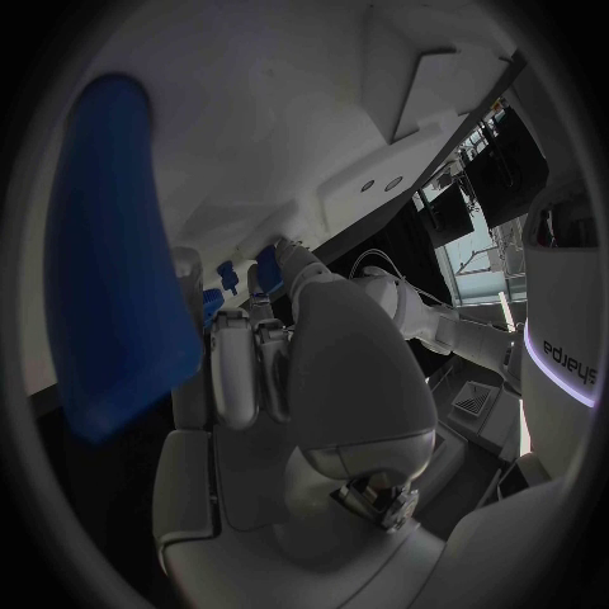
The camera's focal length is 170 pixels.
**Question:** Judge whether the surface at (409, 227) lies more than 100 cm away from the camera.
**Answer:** yes

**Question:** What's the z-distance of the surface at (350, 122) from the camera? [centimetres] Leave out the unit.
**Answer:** 6.1

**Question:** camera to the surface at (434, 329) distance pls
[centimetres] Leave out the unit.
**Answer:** 38.5

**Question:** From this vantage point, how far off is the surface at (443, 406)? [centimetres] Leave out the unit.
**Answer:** 176.8

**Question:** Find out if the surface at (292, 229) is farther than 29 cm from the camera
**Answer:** no

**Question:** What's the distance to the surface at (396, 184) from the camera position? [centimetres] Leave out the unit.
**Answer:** 15.2

